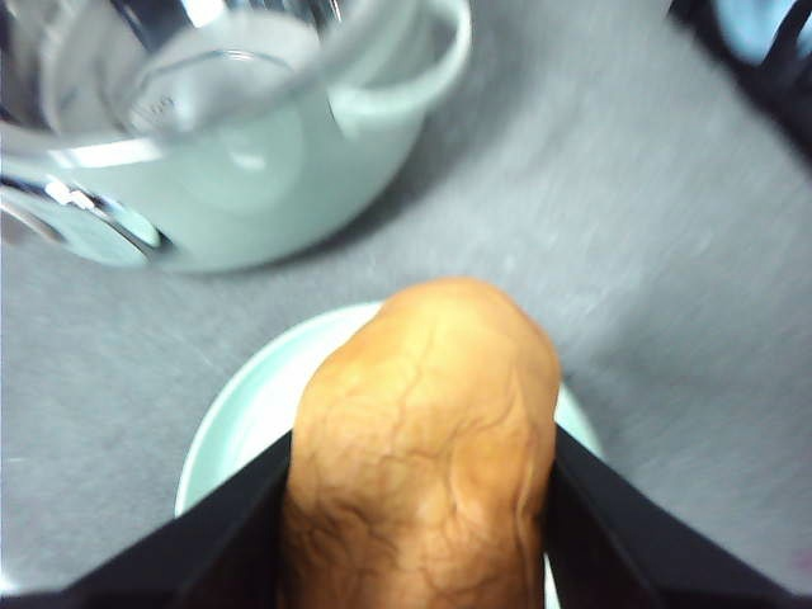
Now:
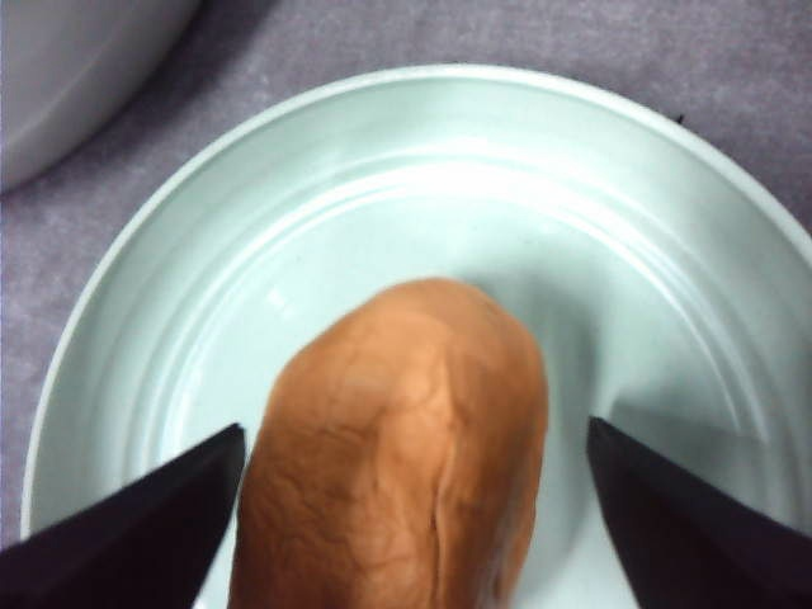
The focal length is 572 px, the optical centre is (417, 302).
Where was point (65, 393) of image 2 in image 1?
[226, 407]
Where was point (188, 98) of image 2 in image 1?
[326, 251]
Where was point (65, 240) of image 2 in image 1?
[222, 303]
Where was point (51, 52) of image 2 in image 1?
[287, 235]
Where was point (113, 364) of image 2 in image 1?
[253, 398]
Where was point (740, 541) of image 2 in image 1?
on the gripper
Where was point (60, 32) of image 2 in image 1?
[297, 228]
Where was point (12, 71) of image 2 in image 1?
[265, 239]
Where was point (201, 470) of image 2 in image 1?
on the gripper
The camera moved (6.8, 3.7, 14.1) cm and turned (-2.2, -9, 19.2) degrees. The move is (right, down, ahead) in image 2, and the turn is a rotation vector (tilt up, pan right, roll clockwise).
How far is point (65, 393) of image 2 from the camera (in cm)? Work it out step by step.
Match in image 1: (226, 407)
Lens distortion: small
Corrected for the turn = (226, 407) rotated by (2.2, 9, -19.2) degrees = (360, 422)
Disparity in x = 360 - 65 = 295 px
Pixels from centre = 360 - 417 = -57 px
Depth = (focal length * move right - pixels from centre * move ahead) / disparity = (572 * 6.8 - (-57) * 14.1) / 295 = (3889.6 - (-803.7)) / 295 = 4693.3 / 295 = 15.9 cm
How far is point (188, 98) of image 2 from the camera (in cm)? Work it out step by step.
Match in image 1: (326, 251)
Lens distortion: small
Corrected for the turn = (326, 251) rotated by (2.2, 9, -19.2) degrees = (400, 248)
Disparity in x = 400 - 188 = 212 px
Pixels from centre = 400 - 417 = -17 px
Depth = (focal length * move right - pixels from centre * move ahead) / disparity = (572 * 6.8 - (-17) * 14.1) / 212 = (3889.6 - (-239.7)) / 212 = 4129.3 / 212 = 19.5 cm
